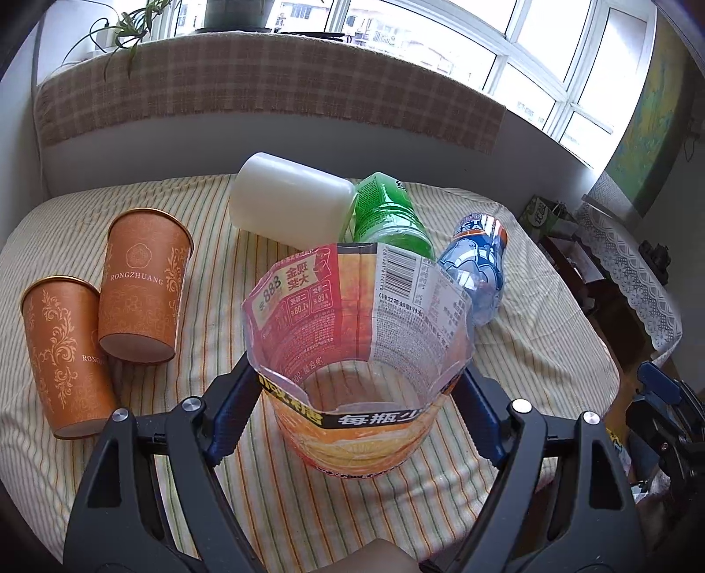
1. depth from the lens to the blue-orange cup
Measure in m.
0.189
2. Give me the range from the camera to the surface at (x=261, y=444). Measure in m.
0.130
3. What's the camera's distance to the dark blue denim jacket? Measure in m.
not in view
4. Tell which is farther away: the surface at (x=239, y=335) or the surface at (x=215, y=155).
surface at (x=215, y=155)
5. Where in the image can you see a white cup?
(x=291, y=202)
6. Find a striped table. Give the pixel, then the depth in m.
(x=528, y=352), 0.222 m
